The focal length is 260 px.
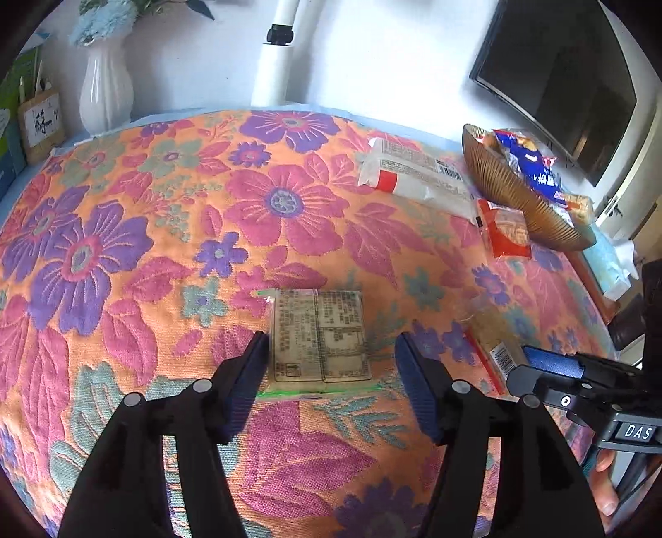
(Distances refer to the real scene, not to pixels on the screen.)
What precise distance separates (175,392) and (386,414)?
10.2cm

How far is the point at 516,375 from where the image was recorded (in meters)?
0.112

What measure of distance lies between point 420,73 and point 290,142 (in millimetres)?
338

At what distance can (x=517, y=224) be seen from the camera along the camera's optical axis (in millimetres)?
204

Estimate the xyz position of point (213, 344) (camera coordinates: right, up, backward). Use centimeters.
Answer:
(-5.8, -3.5, -11.3)

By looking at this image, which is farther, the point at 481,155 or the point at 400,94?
the point at 400,94

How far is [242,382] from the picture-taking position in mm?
82

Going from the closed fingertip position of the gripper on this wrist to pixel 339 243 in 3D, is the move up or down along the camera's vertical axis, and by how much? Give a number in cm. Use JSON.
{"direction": "up", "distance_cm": 5.6}

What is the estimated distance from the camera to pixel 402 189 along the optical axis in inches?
8.85

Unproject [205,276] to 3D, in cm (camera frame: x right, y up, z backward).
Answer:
(-7.3, -0.2, -13.4)

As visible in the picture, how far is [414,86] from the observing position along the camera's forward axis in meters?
0.375

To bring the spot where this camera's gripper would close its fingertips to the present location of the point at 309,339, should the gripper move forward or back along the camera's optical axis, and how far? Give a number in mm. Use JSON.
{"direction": "back", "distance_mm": 21}

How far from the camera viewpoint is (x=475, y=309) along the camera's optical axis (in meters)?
0.170

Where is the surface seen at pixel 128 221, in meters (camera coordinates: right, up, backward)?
(-0.148, 0.038, -0.140)

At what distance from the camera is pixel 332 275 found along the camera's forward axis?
15.7 centimetres

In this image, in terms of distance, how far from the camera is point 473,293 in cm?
18.0

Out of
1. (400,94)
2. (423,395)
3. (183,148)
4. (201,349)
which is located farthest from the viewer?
(400,94)

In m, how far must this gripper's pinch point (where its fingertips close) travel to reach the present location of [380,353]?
0.028

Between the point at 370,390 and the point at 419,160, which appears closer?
the point at 370,390

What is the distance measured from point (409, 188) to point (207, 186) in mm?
179

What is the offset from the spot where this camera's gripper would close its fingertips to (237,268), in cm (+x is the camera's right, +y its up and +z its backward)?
(-5.5, 3.8, -1.3)

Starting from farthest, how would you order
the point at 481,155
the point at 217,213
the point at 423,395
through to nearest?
1. the point at 481,155
2. the point at 217,213
3. the point at 423,395

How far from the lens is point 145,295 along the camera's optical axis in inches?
4.51

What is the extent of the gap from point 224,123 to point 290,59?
5.43 inches

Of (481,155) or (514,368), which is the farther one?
(481,155)

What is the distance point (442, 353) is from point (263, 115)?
299 millimetres

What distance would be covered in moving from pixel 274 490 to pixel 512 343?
0.546 feet
